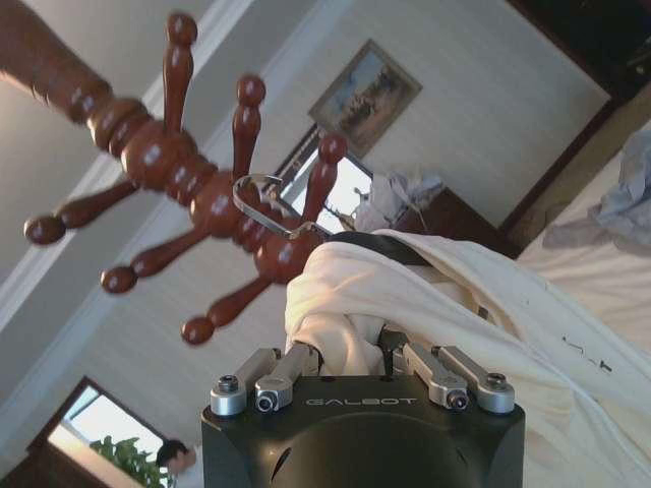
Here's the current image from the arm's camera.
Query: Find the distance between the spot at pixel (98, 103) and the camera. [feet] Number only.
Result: 1.4
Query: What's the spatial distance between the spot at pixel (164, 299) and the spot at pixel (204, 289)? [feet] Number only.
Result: 1.2
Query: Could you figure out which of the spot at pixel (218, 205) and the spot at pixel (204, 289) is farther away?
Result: spot at pixel (204, 289)
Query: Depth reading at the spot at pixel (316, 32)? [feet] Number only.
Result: 10.8
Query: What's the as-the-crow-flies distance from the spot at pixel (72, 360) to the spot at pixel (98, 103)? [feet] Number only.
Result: 12.6
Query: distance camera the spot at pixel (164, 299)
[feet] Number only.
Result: 11.4
